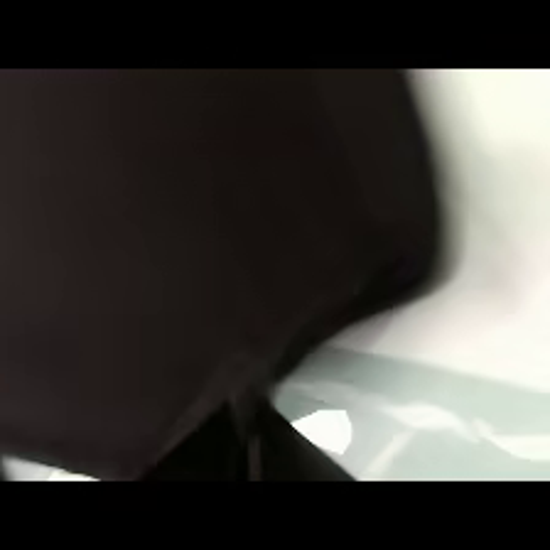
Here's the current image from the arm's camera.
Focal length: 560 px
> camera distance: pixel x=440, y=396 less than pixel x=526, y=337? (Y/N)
N
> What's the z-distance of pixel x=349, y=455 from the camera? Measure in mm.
213 mm
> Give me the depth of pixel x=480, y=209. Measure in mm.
142 mm
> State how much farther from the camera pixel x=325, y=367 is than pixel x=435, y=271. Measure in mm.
42 mm
